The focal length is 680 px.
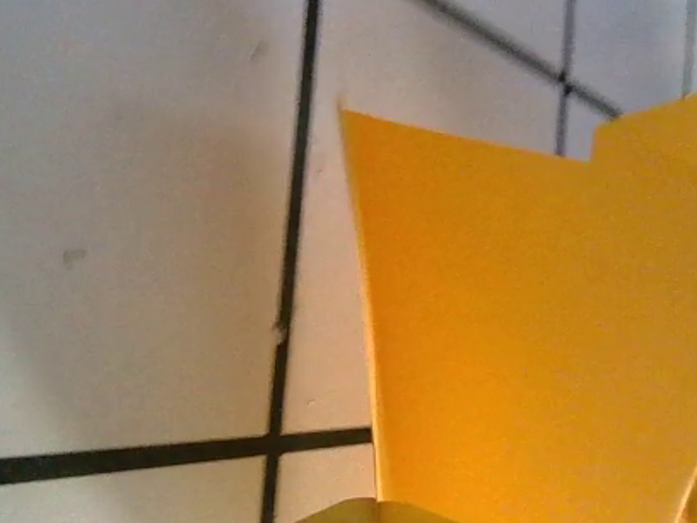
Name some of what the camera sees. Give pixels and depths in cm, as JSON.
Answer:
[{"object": "paper", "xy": [552, 337], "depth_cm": 12.0}]

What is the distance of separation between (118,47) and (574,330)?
9.0 cm

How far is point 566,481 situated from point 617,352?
0.025 meters

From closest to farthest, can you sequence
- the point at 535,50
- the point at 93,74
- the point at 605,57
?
the point at 93,74
the point at 535,50
the point at 605,57

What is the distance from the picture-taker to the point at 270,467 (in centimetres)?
12.7

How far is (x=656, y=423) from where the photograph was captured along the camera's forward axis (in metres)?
0.120

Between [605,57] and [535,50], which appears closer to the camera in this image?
[535,50]

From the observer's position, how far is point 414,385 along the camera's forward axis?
0.118 metres

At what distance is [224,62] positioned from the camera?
0.120 metres

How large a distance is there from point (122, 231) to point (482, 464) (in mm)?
73

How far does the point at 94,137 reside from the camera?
10.3cm

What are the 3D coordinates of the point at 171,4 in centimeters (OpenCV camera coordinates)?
(-2.9, -4.2, 11.2)

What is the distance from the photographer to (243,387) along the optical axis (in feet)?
0.402

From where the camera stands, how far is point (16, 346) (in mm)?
95

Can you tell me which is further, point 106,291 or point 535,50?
point 535,50

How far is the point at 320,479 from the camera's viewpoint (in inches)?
5.36

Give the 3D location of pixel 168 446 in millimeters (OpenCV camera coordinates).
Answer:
(-30, 31, 112)
